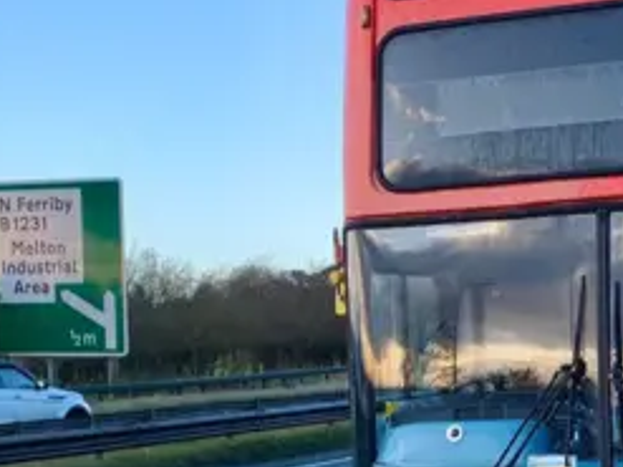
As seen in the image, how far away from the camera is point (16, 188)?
1884cm

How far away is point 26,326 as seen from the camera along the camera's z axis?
1916cm

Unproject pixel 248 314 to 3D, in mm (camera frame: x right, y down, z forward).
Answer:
(-1924, 2492, 43882)

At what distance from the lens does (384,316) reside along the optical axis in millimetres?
6262

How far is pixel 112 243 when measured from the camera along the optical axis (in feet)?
61.3

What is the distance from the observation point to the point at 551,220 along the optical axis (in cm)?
601

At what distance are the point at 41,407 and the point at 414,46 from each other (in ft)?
63.1

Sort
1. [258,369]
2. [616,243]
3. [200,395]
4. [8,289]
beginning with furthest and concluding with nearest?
1. [258,369]
2. [200,395]
3. [8,289]
4. [616,243]

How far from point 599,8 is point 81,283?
1349 centimetres

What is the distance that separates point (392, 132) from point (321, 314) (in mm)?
40137

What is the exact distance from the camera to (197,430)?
22.1 meters

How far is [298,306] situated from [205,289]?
10.9ft

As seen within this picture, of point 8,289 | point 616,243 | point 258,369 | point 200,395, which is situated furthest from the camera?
point 258,369

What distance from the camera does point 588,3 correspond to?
6.08 metres

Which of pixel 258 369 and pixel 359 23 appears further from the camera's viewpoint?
pixel 258 369

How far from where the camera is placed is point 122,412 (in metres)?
27.3

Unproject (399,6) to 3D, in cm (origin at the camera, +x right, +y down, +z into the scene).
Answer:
(41, -104, 650)

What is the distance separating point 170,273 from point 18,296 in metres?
25.9

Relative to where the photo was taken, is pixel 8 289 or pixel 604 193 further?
pixel 8 289

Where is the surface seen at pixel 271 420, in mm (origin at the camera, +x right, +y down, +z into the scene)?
(-685, 3193, 24259)

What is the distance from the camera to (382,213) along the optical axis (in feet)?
20.8

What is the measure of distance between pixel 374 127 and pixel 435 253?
664 millimetres

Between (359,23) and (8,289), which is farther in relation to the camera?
(8,289)
